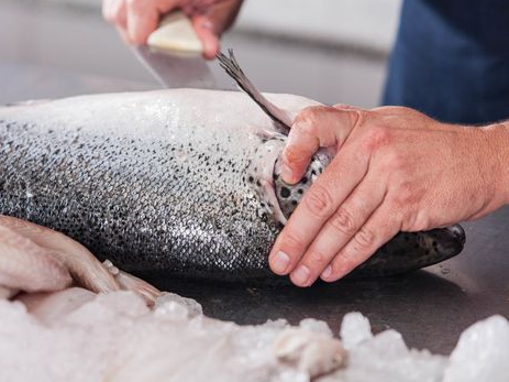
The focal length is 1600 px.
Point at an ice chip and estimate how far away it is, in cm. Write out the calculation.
Pixel: (181, 302)
Edges: (158, 297), (201, 309)
Span in pixels = sqrt((201 - 158)**2 + (309 - 297)**2) = 45 px
True span ~ 3.0 cm
Distance from the camera = focal length * true span / span in pixels = 1600 * 3.0 / 45 = 106.7 cm
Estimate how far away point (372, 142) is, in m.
1.110
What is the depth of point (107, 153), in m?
1.158
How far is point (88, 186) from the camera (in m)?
1.143
